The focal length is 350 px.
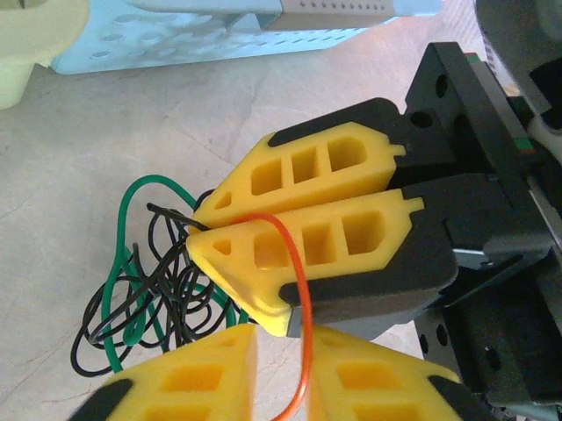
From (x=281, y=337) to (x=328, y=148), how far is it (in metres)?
0.148

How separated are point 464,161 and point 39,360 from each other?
167 mm

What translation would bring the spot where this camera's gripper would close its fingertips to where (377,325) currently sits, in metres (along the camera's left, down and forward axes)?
(-0.028, -0.003, 0.005)

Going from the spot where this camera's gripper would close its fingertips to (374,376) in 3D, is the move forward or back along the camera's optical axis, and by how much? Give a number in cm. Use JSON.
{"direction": "back", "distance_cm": 2.2}

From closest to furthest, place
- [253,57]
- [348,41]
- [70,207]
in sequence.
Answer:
1. [70,207]
2. [253,57]
3. [348,41]

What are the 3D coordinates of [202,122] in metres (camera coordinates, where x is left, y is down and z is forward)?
(0.041, -0.049, 0.190)

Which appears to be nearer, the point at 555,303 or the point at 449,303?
the point at 555,303

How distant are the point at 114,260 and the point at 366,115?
12.0 cm

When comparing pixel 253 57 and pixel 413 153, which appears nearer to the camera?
pixel 413 153

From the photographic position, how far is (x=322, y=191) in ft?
0.305

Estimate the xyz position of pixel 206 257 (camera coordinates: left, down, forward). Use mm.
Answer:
(18, 12, 92)

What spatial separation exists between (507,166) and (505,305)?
35 millimetres

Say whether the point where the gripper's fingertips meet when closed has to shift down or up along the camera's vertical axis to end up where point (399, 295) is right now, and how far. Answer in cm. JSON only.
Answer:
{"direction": "up", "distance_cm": 1.7}

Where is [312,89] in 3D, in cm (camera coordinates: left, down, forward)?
(-2.6, -8.9, 24.9)

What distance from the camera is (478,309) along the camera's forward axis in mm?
94

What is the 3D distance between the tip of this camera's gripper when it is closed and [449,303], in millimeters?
52

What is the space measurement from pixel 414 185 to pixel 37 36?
0.298 feet

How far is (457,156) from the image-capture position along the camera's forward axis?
0.309ft

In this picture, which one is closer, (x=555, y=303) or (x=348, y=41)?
(x=555, y=303)

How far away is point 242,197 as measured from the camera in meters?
0.099

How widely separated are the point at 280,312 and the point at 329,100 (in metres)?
0.213

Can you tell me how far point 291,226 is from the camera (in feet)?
0.290

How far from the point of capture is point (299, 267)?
8.0cm

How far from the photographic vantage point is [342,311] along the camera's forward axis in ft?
0.274

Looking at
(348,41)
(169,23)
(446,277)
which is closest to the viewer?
(446,277)

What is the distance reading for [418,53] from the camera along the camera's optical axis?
14.14 inches

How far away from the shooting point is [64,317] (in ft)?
0.463
